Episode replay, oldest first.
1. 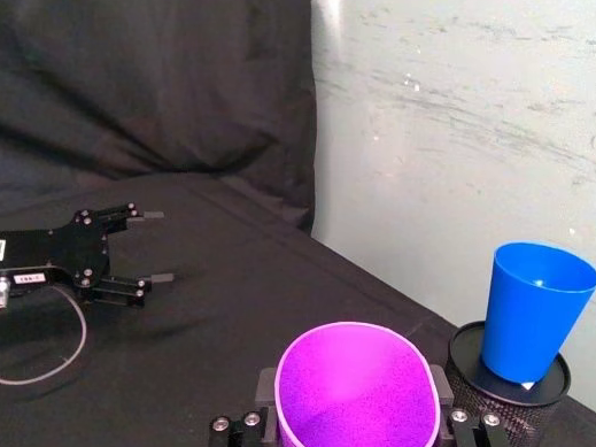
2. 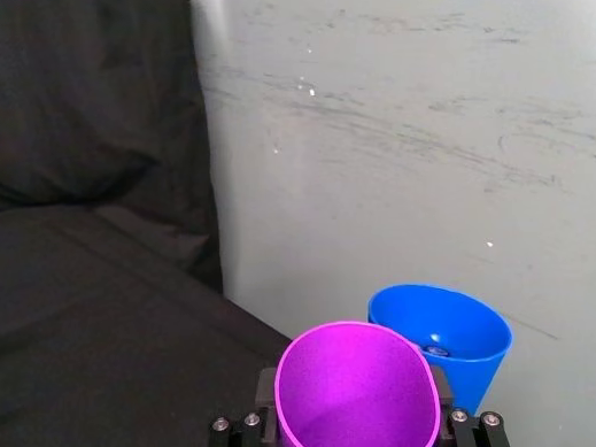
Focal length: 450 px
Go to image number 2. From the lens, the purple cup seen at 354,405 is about 17 cm away.
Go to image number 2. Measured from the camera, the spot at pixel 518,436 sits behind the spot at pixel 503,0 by 14 cm.
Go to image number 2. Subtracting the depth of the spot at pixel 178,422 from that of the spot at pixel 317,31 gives 30 cm.
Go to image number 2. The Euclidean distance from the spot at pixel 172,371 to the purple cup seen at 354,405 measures 29 cm.
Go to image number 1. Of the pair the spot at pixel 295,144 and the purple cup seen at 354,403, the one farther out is the spot at pixel 295,144.
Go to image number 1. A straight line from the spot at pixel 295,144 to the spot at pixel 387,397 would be 74 cm long.
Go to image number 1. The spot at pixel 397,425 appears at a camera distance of 16 cm.
